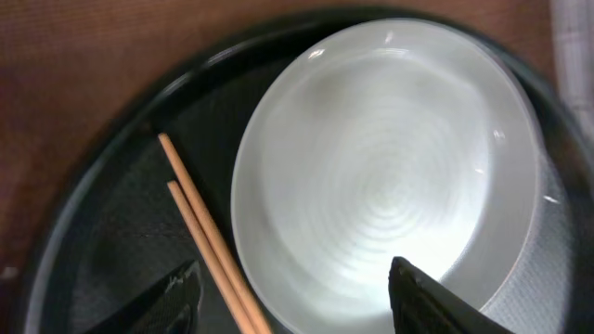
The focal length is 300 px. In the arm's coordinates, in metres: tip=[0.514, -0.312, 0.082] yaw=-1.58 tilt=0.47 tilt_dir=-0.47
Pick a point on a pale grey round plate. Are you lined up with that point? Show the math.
Pale grey round plate: pixel (390, 176)
Spot straight below the gripper: (266, 221)
Error right in the picture ≈ 0.078 m
Error up in the picture ≈ 0.025 m
Picture right, in the arm's axes = (cos(yaw), sin(yaw)) = (cos(-1.58), sin(-1.58)) = (-0.009, -1.000)
Picture up, in the arm's axes = (-sin(yaw), cos(yaw)) = (1.000, -0.009)
Move = error right × picture right + error up × picture up = 0.078 × (-0.009, -1.000) + 0.025 × (1.000, -0.009) = (0.024, -0.078) m
New position = tip + move = (0.514, -0.312) + (0.024, -0.078) = (0.538, -0.390) m
Length of the move = √(0.024² + (-0.078)²) = 0.082 m
Lined up (within 0.02 m)? 0.082 ≥ 0.02, so no
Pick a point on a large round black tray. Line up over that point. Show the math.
Large round black tray: pixel (93, 242)
Spot straight below the gripper: (266, 221)
Error right in the picture ≈ -0.088 m
Error up in the picture ≈ -0.009 m
Picture right, in the arm's axes = (cos(yaw), sin(yaw)) = (cos(-1.58), sin(-1.58)) = (-0.009, -1.000)
Picture up, in the arm's axes = (-sin(yaw), cos(yaw)) = (1.000, -0.009)
Move = error right × picture right + error up × picture up = -0.088 × (-0.009, -1.000) + (-0.009) × (1.000, -0.009) = (-0.008, 0.088) m
New position = tip + move = (0.514, -0.312) + (-0.008, 0.088) = (0.506, -0.224) m
Length of the move = √((-0.008)² + 0.088²) = 0.088 m
Already lined up (within 0.02 m)? 0.088 ≥ 0.02, so no
